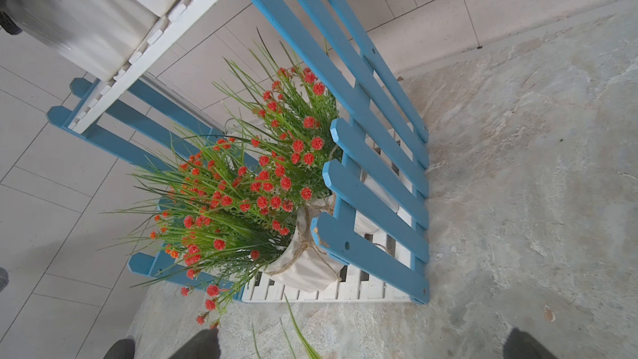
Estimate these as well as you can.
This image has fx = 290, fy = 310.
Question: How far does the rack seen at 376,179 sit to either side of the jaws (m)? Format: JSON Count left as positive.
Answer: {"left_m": -0.011}

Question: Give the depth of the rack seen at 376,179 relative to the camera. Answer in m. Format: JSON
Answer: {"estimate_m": 0.269}

